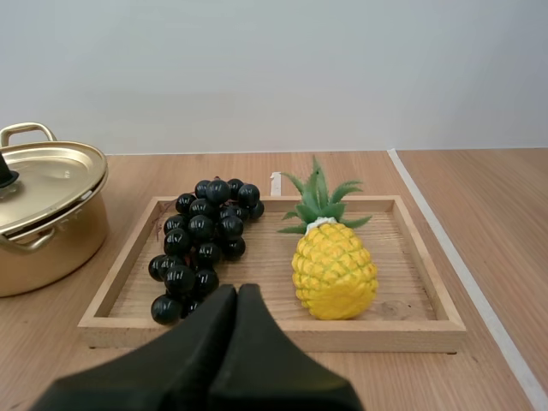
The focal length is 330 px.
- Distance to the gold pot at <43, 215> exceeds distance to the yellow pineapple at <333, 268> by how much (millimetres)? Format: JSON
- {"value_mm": 34}
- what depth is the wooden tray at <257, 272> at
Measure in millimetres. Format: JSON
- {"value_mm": 283}
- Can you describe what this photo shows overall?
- A shallow wooden tray on a wood-grain tabletop holds a bunch of dark grapes and a yellow pineapple with green leaves. A gold-colored lidded pot stands to the left, and a plain pale wall is behind the table. Dark gripper fingers reach in from the bottom of the view.
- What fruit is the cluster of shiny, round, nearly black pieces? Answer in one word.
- Grapes
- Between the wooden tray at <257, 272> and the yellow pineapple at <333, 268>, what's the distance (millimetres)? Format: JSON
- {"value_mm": 90}
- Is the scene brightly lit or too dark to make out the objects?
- The scene is evenly and brightly lit, so the objects are easy to make out.
